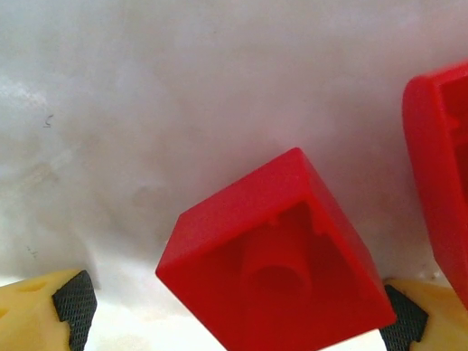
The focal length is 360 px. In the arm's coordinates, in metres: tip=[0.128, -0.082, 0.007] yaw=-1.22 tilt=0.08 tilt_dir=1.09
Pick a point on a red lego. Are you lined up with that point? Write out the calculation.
Red lego: at (267, 260)
Spot straight below the gripper: (237, 289)
Error right in the image ≈ 0.006 m
Error up in the image ≈ 0.028 m
Image right, in the arm's axes = (cos(yaw), sin(yaw)) = (cos(-1.22), sin(-1.22)) = (0.344, -0.939)
Image up, in the arm's axes = (-sin(yaw), cos(yaw)) = (0.939, 0.344)
Move = error right * image right + error up * image up = 0.006 * (0.344, -0.939) + 0.028 * (0.939, 0.344) = (0.028, 0.004) m
Goal = tip + move = (0.128, -0.082) + (0.028, 0.004) = (0.156, -0.078) m
Length of the move = sqrt(0.028^2 + 0.004^2) = 0.028 m
Lined up (within 0.02 m)? 0.028 >= 0.02, so no
